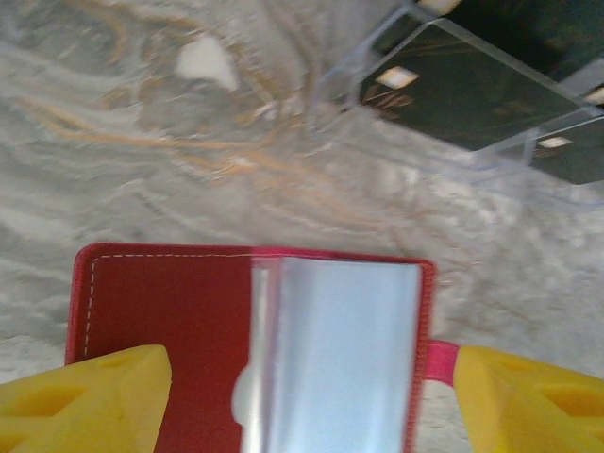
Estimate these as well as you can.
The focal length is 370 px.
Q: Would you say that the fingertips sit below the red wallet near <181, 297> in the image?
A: yes
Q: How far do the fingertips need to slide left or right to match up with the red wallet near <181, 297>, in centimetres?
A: 4.1 left
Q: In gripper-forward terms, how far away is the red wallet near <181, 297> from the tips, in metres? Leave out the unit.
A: 0.027
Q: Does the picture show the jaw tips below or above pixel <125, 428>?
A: above
